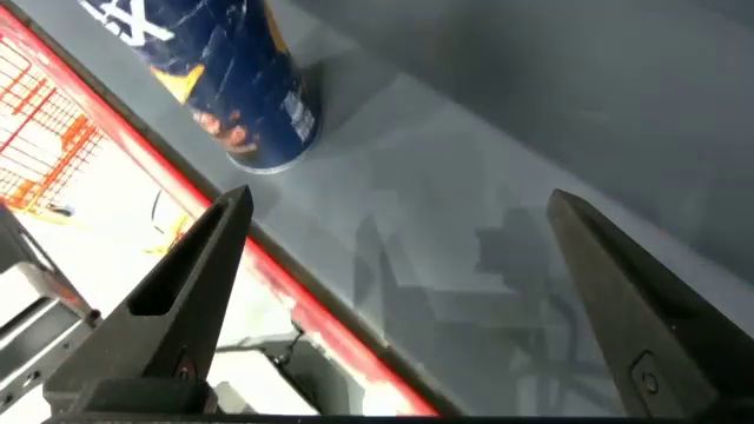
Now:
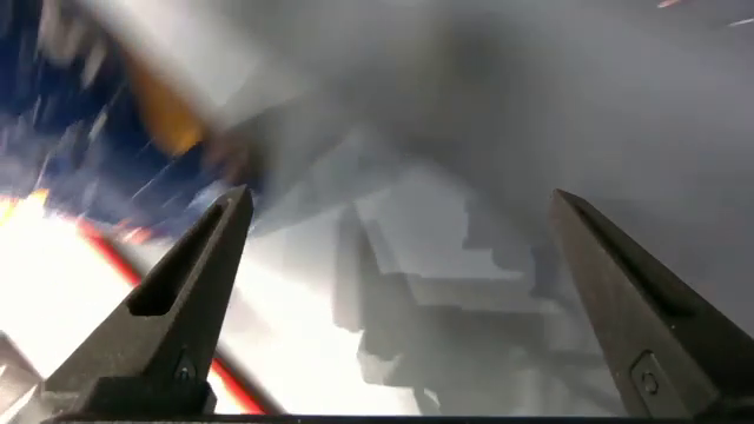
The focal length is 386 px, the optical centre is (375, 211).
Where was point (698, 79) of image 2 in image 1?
[691, 25]
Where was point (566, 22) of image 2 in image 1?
out of view
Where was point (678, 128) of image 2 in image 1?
[671, 66]
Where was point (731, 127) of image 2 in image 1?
[719, 64]
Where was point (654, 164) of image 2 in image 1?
[649, 94]
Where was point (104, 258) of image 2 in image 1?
[166, 171]
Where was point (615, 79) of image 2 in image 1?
[617, 25]
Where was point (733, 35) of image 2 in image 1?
out of view
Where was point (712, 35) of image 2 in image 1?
out of view
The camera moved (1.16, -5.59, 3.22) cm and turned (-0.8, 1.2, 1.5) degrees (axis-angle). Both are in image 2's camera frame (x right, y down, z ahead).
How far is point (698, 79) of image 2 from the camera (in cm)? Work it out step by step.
In image 1: (691, 25)
Lens distortion: small
Without the rotation = (691, 25) rotated by (0.8, -1.2, -1.5) degrees = (675, 13)
Shift in y = 13 - 79 = -66 px
Pixels from centre = 13 - 211 = -198 px
Depth = (focal length * move down - pixels from centre * move ahead) / shift = (386 * (-5.59) - (-198) * 3.22) / (-66) = (-2157.74 - (-637.56)) / (-66) = -1520.18 / (-66) = 23.0 cm
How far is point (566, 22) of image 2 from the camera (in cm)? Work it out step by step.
In image 1: out of view, so can't triangulate
Estimated depth: about 24.8 cm
